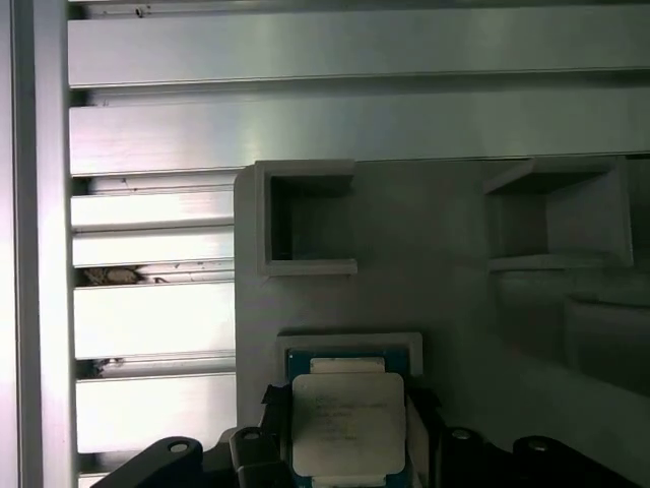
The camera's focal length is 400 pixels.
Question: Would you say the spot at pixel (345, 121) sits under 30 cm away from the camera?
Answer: Yes

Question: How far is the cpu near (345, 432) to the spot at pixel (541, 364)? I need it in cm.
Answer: 9

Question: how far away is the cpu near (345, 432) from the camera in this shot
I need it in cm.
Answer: 15

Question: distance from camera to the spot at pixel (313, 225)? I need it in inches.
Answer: 7

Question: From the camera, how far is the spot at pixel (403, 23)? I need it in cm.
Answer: 18

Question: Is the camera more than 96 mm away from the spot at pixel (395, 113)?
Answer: Yes

